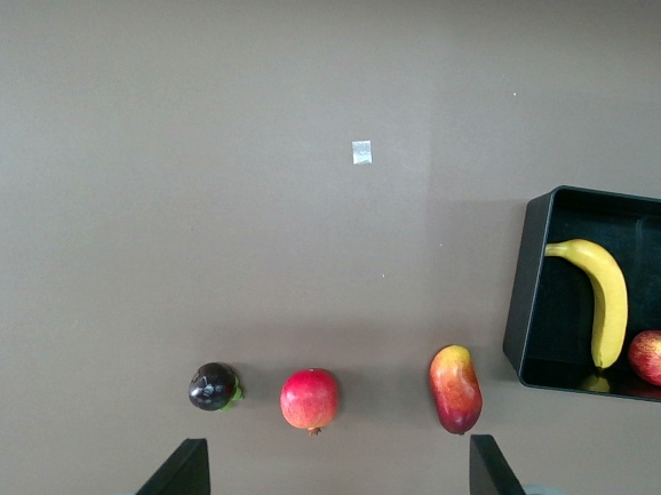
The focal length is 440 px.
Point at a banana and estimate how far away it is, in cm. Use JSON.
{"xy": [586, 254], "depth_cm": 57.5}
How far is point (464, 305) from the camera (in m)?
0.616
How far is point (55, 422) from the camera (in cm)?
63.1
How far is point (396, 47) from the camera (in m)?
0.569
